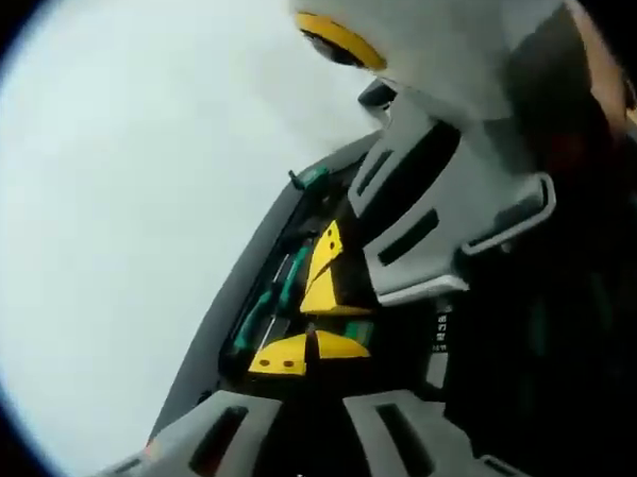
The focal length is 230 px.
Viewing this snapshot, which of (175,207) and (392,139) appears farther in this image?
(175,207)

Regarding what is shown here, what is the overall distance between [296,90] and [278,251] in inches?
25.33

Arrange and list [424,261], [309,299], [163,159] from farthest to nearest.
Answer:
[163,159] > [309,299] > [424,261]

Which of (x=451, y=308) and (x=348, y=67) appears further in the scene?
(x=348, y=67)

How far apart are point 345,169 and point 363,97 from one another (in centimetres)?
90.9

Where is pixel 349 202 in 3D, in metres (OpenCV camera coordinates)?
(0.016, -0.019, 0.114)

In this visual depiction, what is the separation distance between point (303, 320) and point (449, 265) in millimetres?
122

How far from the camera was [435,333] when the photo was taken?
8.7cm

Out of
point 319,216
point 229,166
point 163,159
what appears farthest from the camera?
point 229,166

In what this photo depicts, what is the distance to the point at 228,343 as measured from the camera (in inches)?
7.24

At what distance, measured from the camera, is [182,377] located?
0.865ft

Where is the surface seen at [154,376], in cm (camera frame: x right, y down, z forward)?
(-29.1, 24.7, 26.3)

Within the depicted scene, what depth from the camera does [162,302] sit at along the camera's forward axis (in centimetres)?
31.4

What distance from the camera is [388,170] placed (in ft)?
0.294

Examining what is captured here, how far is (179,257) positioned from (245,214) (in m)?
0.173

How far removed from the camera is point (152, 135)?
330 mm

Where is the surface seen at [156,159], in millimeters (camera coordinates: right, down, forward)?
(-316, -153, 337)

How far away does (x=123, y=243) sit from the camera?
10.99 inches

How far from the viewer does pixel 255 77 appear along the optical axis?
0.532m

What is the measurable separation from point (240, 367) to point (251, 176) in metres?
0.430

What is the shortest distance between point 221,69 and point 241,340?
656 millimetres

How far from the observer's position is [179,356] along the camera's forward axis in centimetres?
30.9

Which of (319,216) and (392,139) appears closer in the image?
(392,139)
